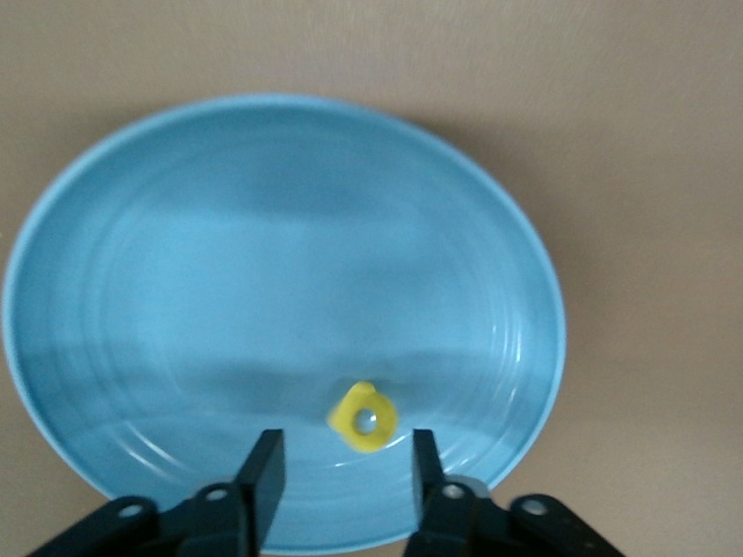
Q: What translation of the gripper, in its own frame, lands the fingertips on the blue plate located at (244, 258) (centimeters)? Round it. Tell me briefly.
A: The move is 4cm left, 7cm up and 1cm forward.
